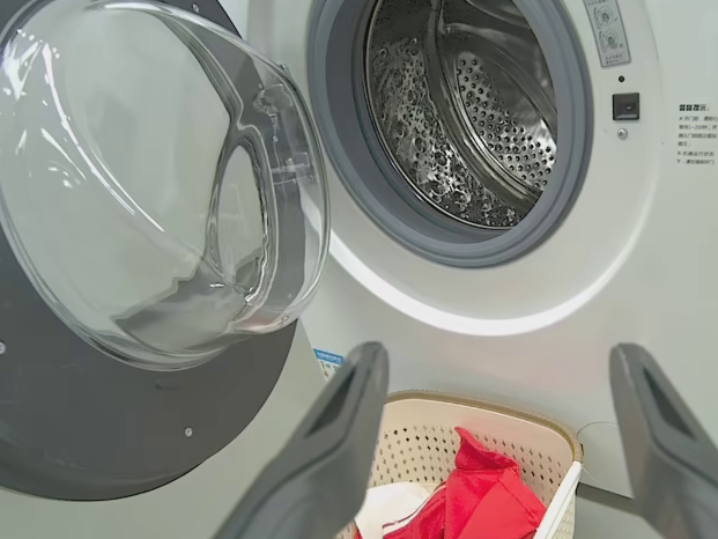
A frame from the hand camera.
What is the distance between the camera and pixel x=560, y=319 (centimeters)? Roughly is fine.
54 centimeters
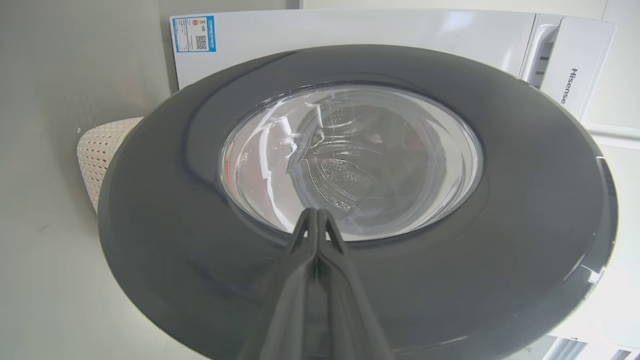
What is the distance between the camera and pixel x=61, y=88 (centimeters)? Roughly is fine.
34 centimeters
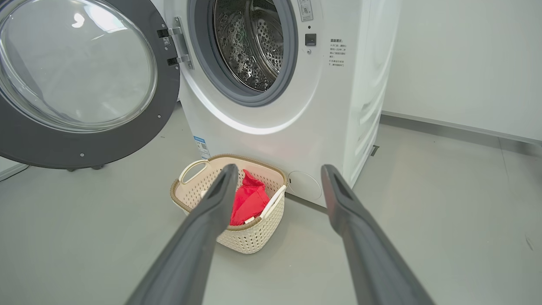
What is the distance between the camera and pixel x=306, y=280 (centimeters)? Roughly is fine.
46 centimeters
